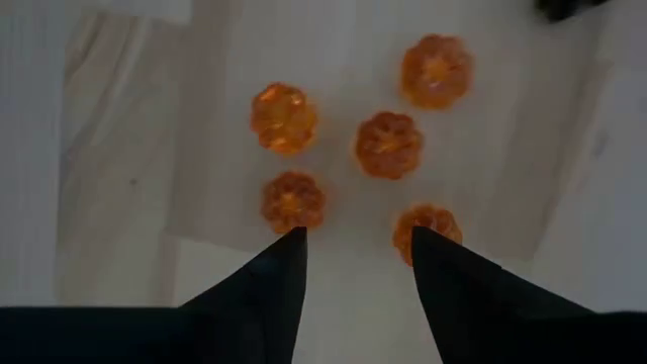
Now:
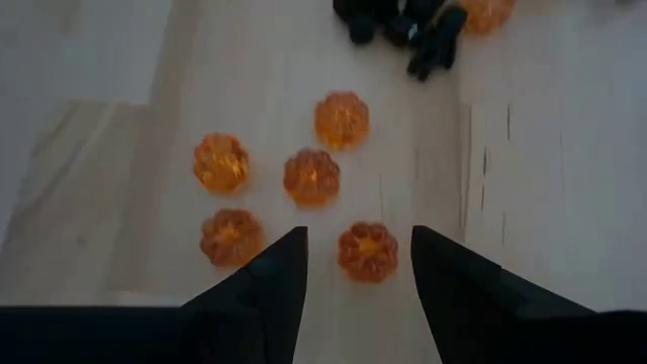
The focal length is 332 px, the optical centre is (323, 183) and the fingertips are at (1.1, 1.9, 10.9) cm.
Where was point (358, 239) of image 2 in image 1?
[420, 224]
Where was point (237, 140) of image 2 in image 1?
[302, 92]
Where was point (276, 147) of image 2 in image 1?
[348, 100]
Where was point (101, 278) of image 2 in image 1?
[162, 226]
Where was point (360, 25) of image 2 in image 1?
out of view
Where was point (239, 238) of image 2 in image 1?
[300, 207]
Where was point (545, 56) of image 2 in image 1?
out of view
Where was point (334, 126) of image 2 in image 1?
[424, 85]
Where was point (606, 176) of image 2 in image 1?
out of view
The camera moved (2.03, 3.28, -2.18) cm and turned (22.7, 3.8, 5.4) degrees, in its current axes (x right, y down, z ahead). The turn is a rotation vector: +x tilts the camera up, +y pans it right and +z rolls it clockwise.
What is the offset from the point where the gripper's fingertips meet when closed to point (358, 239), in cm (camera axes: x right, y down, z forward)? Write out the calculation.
Match in image 1: (420, 224)
Lens distortion: small
Corrected for the turn = (420, 224) rotated by (-22.7, -3.8, -5.4) degrees = (418, 360)
Parallax in y = 360 - 239 = 121 px
Pixels from centre = 360 - 183 = 177 px
Depth = (focal length · move down - pixels from centre · move ahead) / parallax = (332 · 3.28 - 177 · (-2.18)) / 121 = (1088.96 - (-385.86)) / 121 = 1474.82 / 121 = 12.2 cm
Right of the camera = (x - centre x) · depth / focal length = (358 - 323) · 12.2 / 332 = 1.3 cm
Down from the camera = (y - centre y) · depth / focal length = (239 - 183) · 12.2 / 332 = 2.1 cm
From the fingertips = (right, down, depth) - fingertips = (1.3, 2.1, 12.2) - (1.1, 1.9, 10.9) = (0.2, 0.2, 1.3) cm
Is that point where the fingertips would close? maybe
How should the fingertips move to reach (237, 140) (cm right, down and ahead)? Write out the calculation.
Match in image 1: (302, 92)
Lens distortion: small
Corrected for the turn = (302, 92) rotated by (-22.7, -3.8, -5.4) degrees = (278, 229)
Parallax in y = 229 - 140 = 89 px
Pixels from centre = 229 - 183 = 46 px
Depth = (focal length · move down - pixels from centre · move ahead) / parallax = (332 · 3.28 - 46 · (-2.18)) / 89 = (1088.96 - (-100.28)) / 89 = 1189.24 / 89 = 13.4 cm
Right of the camera = (x - centre x) · depth / focal length = (237 - 323) · 13.4 / 332 = -3.5 cm
Down from the camera = (y - centre y) · depth / focal length = (140 - 183) · 13.4 / 332 = -1.7 cm
From the fingertips = (right, down, depth) - fingertips = (-3.5, -1.7, 13.4) - (1.1, 1.9, 10.9) = (-4.6, -3.6, 2.5) cm
Is that point where the fingertips would close? no
